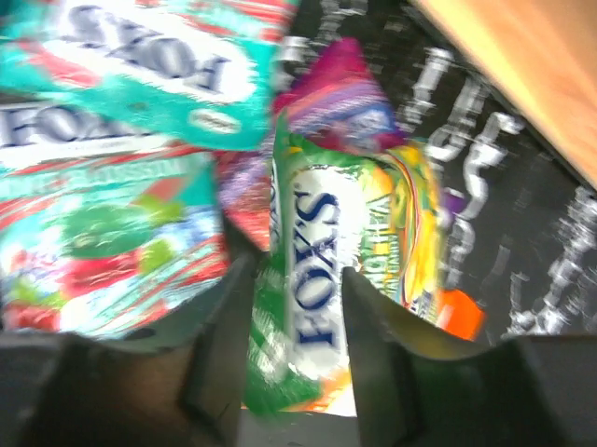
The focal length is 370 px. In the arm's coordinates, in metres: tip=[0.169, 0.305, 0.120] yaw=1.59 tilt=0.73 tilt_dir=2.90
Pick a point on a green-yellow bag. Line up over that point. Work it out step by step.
Green-yellow bag: pixel (322, 233)
Going straight down, the gripper lands at: (292, 266)
Gap right in the image ≈ 0.013 m
Gap up in the image ≈ 0.015 m
Image right, in the arm's axes = (cos(yaw), sin(yaw)) = (cos(1.59), sin(1.59)) = (-0.019, 1.000)
Image up, in the arm's axes = (-sin(yaw), cos(yaw)) = (-1.000, -0.019)
Move = gap right × image right + gap up × image up = 0.013 × (-0.019, 1.000) + 0.015 × (-1.000, -0.019) = (-0.015, 0.013) m
Target = tip + move = (0.169, 0.305) + (-0.015, 0.013) = (0.154, 0.318) m
Distance to move = √((-0.015)² + 0.013²) = 0.01985 m
Already lined up (within 0.02 m)? 0.01985 < 0.02, so yes
